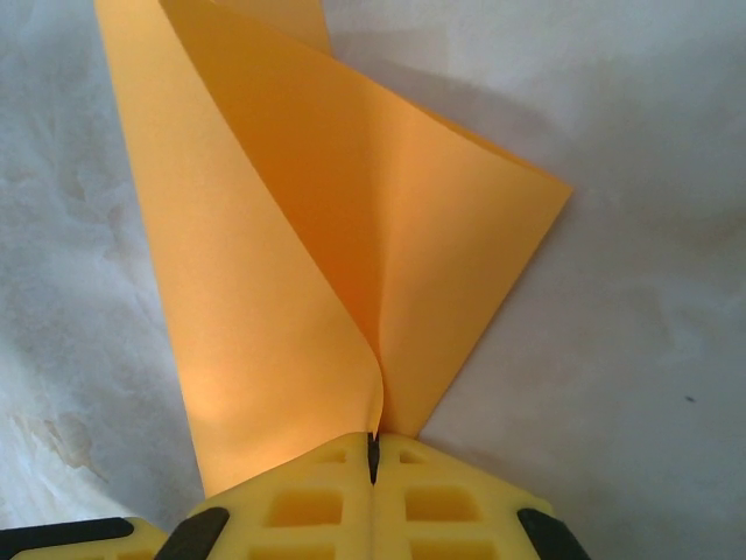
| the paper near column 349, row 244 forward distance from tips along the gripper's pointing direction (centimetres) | 0.8 |
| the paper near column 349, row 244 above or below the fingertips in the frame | above |
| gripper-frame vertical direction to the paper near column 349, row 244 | up |
